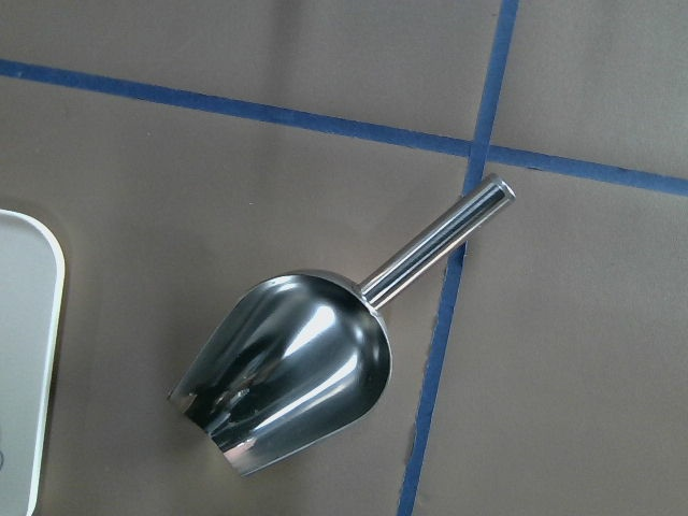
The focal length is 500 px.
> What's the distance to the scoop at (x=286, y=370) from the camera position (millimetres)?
295 millimetres
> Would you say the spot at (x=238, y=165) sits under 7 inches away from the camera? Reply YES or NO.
NO
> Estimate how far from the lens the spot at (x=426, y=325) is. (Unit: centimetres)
32.0 centimetres
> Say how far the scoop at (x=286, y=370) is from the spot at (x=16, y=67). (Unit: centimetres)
25.2 centimetres
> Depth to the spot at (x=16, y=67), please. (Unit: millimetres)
308 millimetres
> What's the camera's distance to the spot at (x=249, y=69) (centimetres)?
30.5 centimetres
